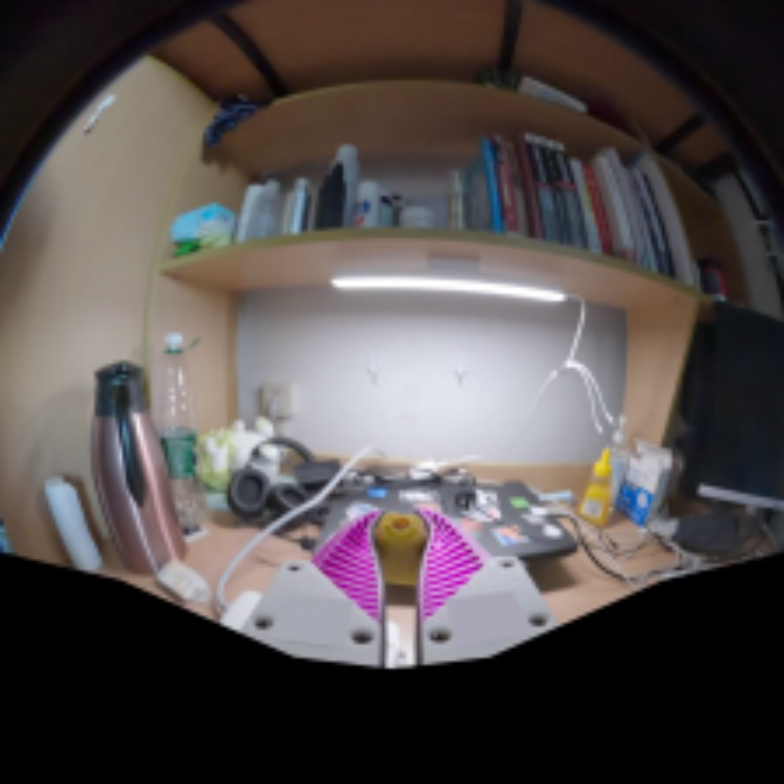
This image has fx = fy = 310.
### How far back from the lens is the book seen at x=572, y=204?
approx. 378 mm

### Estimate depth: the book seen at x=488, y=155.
approx. 388 mm

